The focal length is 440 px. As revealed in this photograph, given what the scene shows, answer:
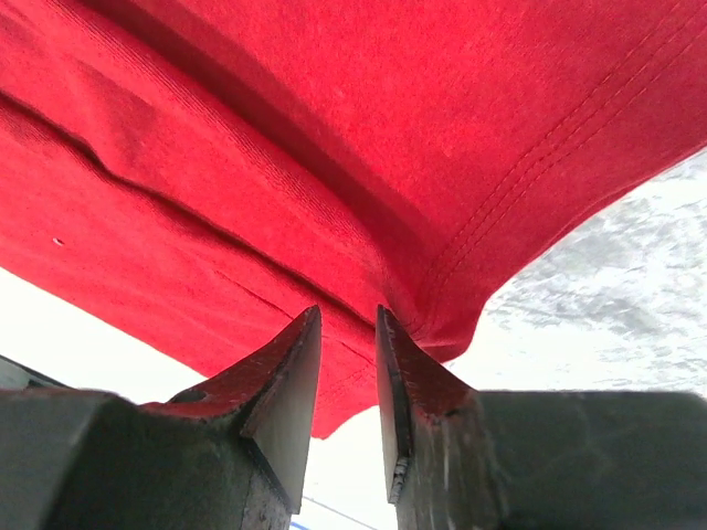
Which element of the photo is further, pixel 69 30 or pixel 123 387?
pixel 123 387

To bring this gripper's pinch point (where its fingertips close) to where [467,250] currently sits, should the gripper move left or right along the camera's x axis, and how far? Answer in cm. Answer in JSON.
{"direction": "right", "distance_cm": 4.0}

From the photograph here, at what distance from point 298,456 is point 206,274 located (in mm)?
97

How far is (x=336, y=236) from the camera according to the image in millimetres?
145

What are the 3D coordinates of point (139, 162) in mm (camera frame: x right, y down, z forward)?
(-77, -34, 148)

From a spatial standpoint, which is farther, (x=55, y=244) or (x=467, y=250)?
(x=55, y=244)

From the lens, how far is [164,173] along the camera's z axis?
5.94 inches

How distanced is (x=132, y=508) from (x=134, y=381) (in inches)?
11.49

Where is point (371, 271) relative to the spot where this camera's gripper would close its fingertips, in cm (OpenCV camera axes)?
(0.9, -1.5, 0.6)

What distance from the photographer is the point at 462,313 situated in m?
0.16

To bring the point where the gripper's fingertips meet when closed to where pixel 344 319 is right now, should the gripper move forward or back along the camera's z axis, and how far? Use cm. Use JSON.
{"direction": "forward", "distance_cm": 2.8}

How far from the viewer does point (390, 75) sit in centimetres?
11.0

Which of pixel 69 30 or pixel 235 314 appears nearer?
pixel 69 30

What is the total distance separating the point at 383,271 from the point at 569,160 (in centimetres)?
6.8

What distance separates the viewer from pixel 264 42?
113mm

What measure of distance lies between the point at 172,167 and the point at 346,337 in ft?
0.30

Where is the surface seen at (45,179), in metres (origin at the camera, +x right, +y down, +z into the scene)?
(-0.122, -0.032, 0.166)

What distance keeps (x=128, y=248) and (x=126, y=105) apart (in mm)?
71

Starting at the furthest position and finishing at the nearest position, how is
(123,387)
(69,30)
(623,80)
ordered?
1. (123,387)
2. (69,30)
3. (623,80)

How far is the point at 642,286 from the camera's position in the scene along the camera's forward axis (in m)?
0.14

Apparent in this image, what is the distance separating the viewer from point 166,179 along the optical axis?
0.15 meters

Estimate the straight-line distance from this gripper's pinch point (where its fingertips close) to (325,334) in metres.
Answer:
0.04

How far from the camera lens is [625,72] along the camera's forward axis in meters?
0.10

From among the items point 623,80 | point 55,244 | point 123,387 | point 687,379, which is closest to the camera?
point 623,80

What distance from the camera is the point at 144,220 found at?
16.3 centimetres

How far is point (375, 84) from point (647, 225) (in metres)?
0.09

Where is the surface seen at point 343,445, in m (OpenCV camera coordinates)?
(-0.012, 0.118, 0.279)
